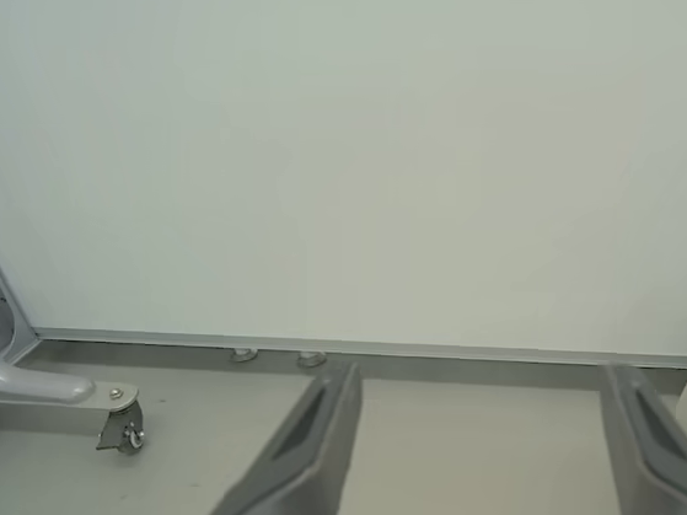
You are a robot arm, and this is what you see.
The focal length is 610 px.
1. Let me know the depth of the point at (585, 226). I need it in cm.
59 cm
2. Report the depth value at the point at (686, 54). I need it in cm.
49 cm
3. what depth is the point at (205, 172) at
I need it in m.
0.69 m
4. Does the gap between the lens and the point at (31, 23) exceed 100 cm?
no
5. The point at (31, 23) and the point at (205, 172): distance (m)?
0.20 m
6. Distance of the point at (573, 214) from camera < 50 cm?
no
